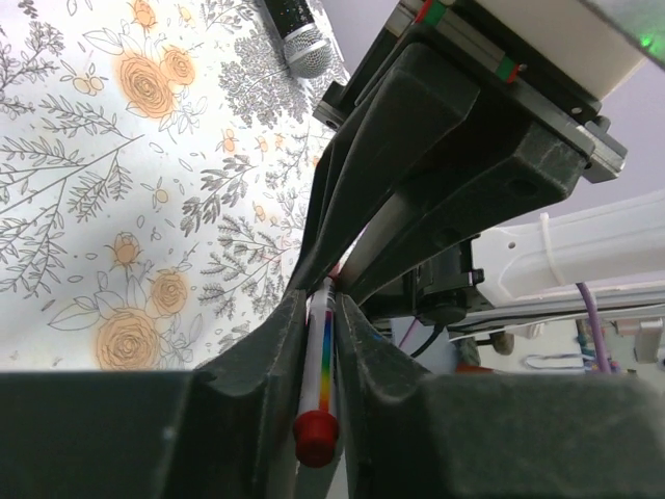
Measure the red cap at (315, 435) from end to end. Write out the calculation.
Physical span ~ 1.1 cm
Edge pixels: (315, 411), (315, 467)
Apparent span = 467 - 411 = 56 px
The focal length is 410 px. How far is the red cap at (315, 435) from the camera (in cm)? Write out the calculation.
Distance from the camera = focal length * physical span / apparent span = 410 * 1.1 / 56 = 8.1 cm
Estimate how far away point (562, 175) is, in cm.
10.5
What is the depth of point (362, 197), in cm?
13.7
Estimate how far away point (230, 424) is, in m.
0.05
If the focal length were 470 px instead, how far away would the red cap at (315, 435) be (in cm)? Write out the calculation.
Distance from the camera = focal length * physical span / apparent span = 470 * 1.1 / 56 = 9.2 cm
